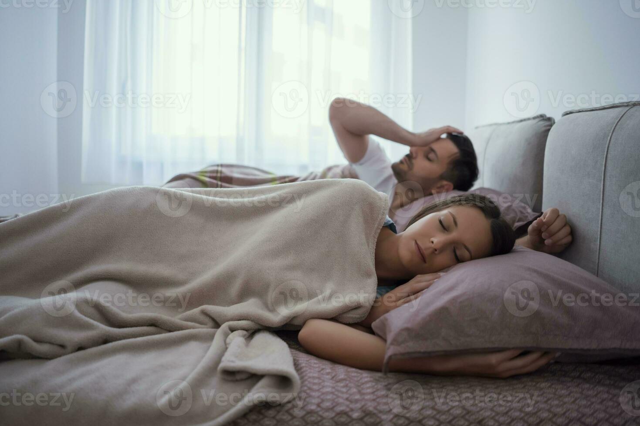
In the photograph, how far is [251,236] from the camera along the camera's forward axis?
108cm

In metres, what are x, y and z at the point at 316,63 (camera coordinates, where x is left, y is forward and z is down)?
(0.02, 3.00, -1.06)

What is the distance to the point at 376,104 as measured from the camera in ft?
10.2

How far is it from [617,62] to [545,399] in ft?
3.86

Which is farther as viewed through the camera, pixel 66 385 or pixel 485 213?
pixel 485 213

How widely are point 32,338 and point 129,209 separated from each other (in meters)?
0.38

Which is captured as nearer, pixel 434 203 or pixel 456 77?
pixel 434 203

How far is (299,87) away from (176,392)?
8.44 feet

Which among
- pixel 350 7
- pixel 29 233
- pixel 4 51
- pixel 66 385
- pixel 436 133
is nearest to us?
pixel 66 385

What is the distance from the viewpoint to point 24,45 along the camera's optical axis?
8.24ft

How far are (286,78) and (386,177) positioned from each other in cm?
125

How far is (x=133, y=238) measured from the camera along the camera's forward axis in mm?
1046

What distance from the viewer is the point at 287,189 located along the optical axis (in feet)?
3.87

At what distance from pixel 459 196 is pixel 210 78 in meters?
2.21

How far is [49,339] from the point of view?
2.57 ft

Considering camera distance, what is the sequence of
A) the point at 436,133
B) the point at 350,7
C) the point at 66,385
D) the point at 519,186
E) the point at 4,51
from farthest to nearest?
1. the point at 350,7
2. the point at 4,51
3. the point at 436,133
4. the point at 519,186
5. the point at 66,385

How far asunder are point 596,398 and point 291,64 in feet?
8.83

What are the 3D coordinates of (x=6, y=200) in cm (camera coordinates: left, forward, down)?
(185, 251, -7)

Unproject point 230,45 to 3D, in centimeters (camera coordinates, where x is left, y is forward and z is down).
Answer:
(61, 288, -113)

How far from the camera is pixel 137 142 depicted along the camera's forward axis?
288 cm

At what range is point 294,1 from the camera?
2935mm

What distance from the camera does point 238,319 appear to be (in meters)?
0.92

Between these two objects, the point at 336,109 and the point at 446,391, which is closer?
the point at 446,391
